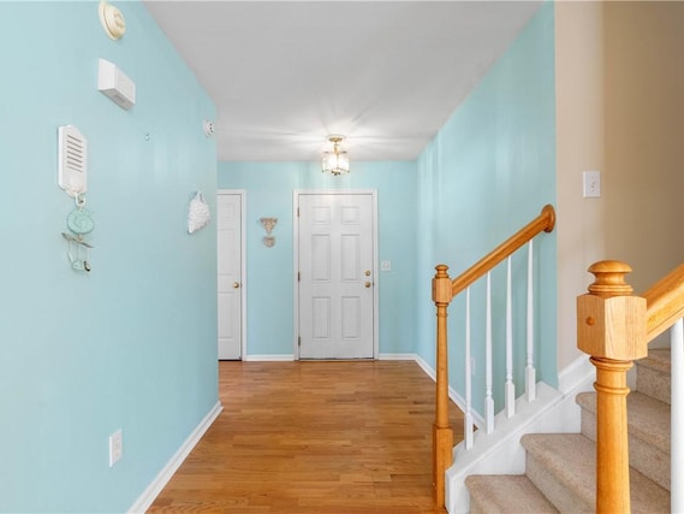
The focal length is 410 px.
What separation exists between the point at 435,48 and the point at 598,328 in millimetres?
1986

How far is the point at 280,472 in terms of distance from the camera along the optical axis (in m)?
2.17

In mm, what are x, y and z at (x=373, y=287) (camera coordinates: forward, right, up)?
(4700, 352, -342)

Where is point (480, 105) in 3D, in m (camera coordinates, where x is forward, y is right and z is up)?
(2.71, 0.90, 0.99)

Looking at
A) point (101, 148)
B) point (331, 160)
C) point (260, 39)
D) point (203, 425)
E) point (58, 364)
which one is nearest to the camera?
point (58, 364)

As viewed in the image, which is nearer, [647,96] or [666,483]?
[666,483]

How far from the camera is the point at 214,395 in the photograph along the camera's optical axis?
2.95m

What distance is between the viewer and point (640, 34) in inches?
73.9

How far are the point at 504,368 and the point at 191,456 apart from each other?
1856 millimetres

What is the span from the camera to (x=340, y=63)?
245 cm

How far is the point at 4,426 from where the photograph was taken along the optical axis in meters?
1.06

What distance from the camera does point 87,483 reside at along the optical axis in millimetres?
1418

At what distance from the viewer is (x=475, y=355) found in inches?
110

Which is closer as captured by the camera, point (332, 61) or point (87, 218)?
point (87, 218)

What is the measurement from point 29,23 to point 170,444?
6.35 feet

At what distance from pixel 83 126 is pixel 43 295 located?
0.60 metres

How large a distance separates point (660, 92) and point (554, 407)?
147 cm

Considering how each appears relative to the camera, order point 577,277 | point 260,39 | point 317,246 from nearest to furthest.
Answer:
1. point 577,277
2. point 260,39
3. point 317,246

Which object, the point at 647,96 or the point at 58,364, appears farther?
the point at 647,96

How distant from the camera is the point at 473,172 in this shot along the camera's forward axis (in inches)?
112

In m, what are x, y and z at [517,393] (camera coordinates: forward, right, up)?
(2.23, 0.94, -0.73)

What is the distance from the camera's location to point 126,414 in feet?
5.57

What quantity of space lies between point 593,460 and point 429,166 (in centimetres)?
298
